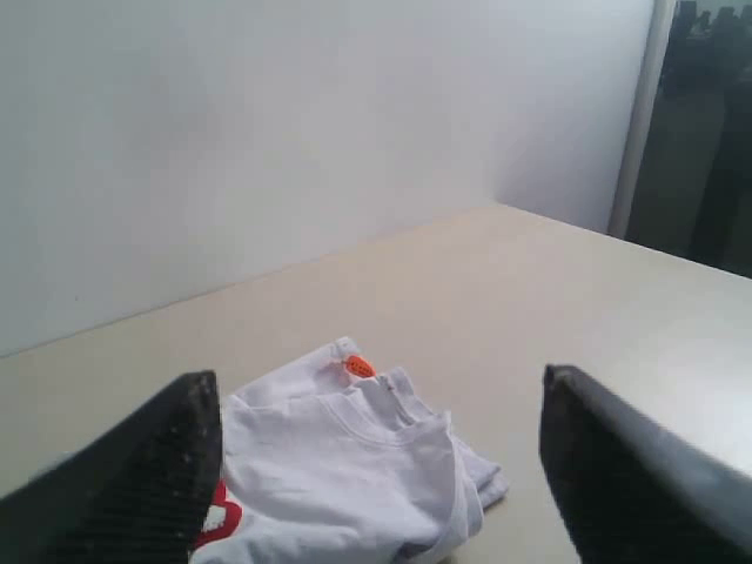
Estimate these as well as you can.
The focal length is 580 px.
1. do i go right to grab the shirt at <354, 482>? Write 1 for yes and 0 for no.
0
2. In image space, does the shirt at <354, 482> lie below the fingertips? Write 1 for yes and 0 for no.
1.
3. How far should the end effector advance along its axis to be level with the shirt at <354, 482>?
The shirt at <354, 482> is 25.6 centimeters ahead.
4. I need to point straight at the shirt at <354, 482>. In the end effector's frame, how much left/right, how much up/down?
Move 1.7 centimeters to the left and 24.7 centimeters down.
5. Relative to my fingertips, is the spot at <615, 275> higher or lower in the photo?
The spot at <615, 275> is higher in the photo.
